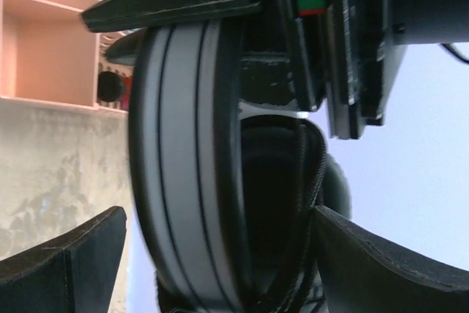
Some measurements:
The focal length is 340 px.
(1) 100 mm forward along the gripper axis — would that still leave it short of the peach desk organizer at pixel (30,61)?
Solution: yes
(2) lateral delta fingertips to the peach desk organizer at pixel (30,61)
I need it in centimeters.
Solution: I'd say 18.3 cm left.
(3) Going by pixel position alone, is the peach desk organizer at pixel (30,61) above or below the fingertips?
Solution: The peach desk organizer at pixel (30,61) appears above the fingertips in the picture.
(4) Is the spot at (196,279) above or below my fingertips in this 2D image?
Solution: In the 2D image, the spot at (196,279) is below the fingertips.
